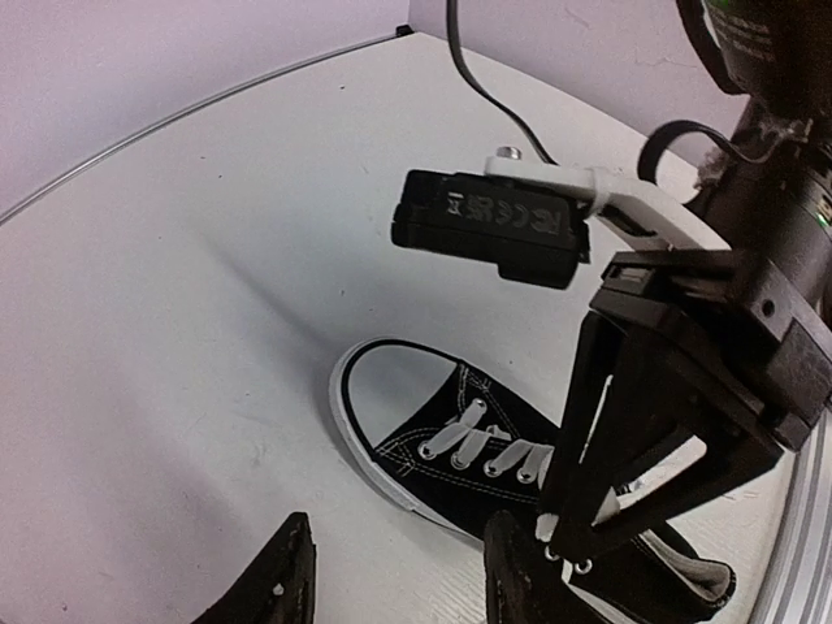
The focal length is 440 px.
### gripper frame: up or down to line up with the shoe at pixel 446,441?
down

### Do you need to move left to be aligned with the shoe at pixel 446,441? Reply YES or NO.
NO

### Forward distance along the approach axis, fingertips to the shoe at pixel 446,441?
3.8 inches

